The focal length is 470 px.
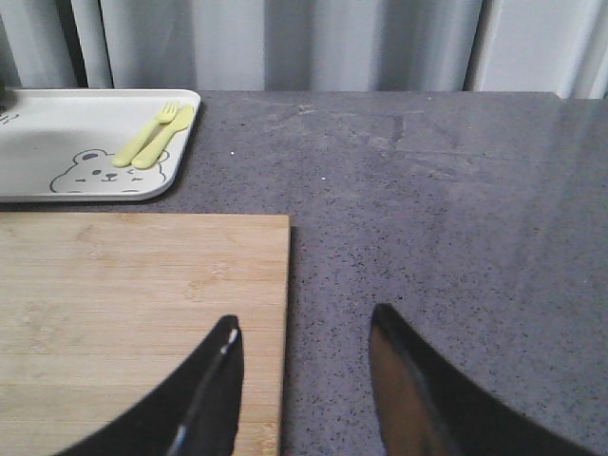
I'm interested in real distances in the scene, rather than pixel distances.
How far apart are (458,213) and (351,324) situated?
0.181m

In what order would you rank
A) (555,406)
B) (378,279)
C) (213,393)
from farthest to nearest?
(378,279), (555,406), (213,393)

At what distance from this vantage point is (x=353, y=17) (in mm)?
665

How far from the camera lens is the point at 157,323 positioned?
0.322 m

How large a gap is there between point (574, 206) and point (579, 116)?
235mm

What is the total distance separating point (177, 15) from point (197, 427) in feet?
2.295

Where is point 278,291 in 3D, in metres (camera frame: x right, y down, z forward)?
(-0.016, 0.055, 0.346)

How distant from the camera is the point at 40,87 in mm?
704

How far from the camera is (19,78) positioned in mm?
708

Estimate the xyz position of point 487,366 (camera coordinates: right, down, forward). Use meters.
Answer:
(0.125, 0.099, 0.314)

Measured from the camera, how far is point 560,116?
63.3cm

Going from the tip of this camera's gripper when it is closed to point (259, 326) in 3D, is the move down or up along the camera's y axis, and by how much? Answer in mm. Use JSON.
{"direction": "down", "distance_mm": 43}

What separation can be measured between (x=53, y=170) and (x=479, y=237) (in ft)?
1.439

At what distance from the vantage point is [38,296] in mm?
342

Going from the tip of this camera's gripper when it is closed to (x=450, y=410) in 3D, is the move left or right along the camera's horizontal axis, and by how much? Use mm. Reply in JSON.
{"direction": "right", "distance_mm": 19}

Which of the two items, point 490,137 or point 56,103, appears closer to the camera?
point 490,137

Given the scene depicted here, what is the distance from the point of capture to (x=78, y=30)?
2.177ft

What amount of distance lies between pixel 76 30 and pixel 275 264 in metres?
0.526

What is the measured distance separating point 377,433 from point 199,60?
597 millimetres

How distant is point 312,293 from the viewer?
36.6 centimetres

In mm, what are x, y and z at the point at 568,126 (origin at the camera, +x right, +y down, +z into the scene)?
(346, -117, 610)

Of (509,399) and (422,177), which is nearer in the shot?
(509,399)

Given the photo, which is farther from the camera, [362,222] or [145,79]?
[145,79]

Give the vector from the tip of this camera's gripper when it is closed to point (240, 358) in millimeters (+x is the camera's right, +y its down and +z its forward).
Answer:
(-16, -2, -16)

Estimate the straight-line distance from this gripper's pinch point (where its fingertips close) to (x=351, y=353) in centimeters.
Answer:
21.6

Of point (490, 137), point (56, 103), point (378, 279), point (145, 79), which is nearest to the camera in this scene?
point (378, 279)

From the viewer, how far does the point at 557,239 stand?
0.423m
